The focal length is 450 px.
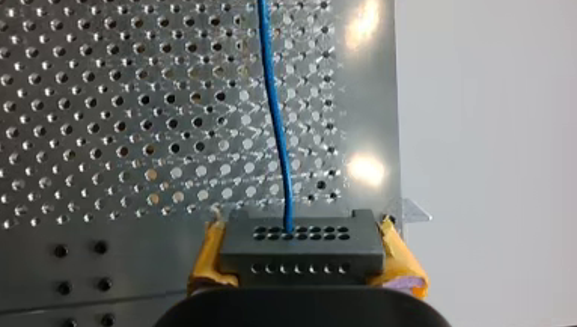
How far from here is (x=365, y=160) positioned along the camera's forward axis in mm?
392

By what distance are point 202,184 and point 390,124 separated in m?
0.17

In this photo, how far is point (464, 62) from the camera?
16.11 inches

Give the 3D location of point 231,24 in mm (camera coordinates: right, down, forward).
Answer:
(-46, -113, 373)

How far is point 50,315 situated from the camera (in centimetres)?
36.3

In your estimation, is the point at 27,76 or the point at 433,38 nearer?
the point at 27,76

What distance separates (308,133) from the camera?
1.262ft

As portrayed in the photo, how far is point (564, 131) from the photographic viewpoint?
440 mm

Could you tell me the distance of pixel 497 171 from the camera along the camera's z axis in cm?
43.3

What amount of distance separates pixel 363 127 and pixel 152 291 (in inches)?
8.81

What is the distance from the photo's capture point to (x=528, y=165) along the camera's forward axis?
43.8 centimetres

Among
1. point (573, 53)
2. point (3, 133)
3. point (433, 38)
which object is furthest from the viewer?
point (573, 53)

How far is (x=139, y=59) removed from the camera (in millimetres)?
365

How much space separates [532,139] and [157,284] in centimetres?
36.8

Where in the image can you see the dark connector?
(302, 244)

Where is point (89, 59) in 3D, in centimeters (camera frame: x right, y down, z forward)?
(-15.5, -8.1, 36.0)

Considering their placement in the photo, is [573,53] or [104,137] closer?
[104,137]

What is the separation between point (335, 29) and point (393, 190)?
0.482 ft
